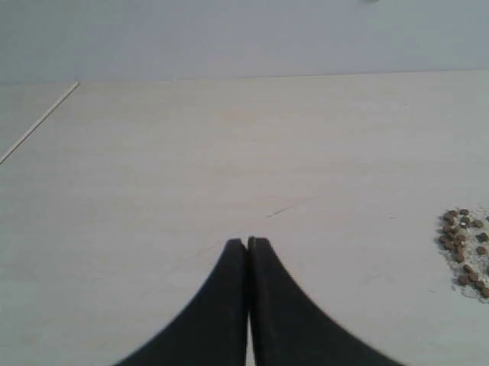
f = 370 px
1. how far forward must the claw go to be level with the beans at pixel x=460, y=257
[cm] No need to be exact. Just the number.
17
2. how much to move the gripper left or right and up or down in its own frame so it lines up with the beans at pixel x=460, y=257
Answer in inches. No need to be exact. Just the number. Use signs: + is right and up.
[7, -4]
